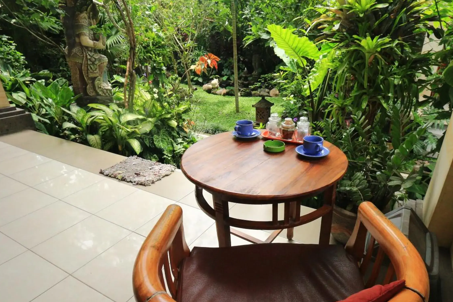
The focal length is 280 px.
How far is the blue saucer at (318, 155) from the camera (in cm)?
138.3
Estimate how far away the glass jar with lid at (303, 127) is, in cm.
157.6
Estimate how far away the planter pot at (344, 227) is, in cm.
174.3
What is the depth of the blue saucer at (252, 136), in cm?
161.6
